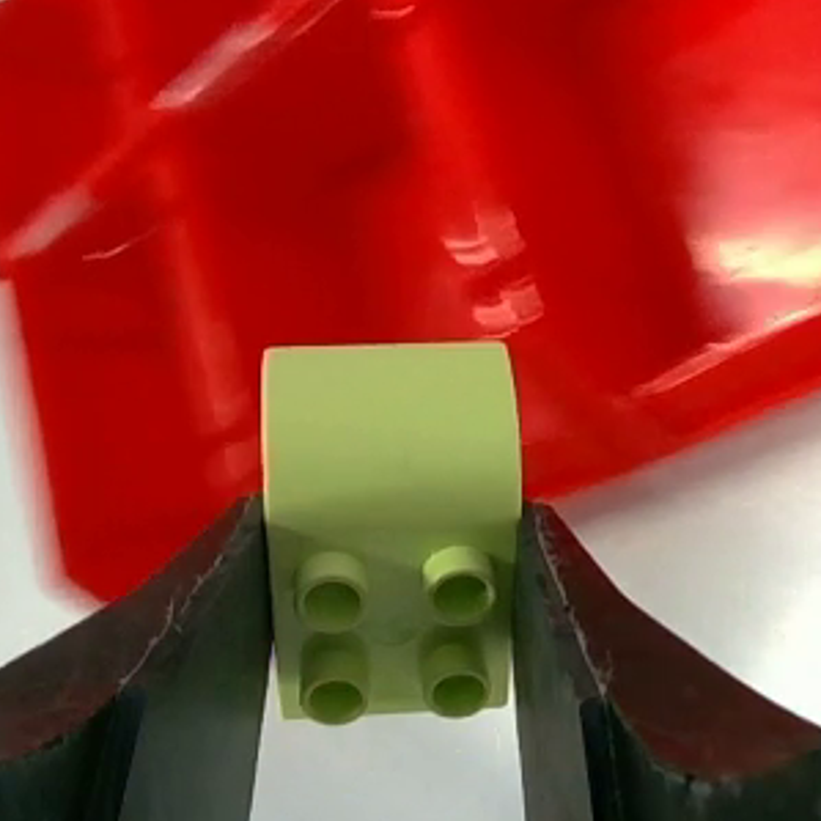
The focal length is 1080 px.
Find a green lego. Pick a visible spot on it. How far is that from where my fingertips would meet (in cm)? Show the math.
Where the fingertips would meet: pixel (394, 526), depth ≈ 14.9 cm
Green lego: pixel (391, 440), depth ≈ 13.0 cm
Ahead = object depth - fingertip depth = 13.0 - 14.9 = -1.9 cm
Right of the fingertips ≈ 0.0 cm
Down from the fingertips ≈ -1.3 cm
Total distance = √(ahead² + right² + down²) = √((-1.9)² + 0.0² + (-1.3)²) = 2.3 cm
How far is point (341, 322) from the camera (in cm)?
41.3
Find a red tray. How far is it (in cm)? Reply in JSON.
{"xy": [440, 39], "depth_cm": 31.3}
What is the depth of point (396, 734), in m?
0.419
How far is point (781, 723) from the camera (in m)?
0.075
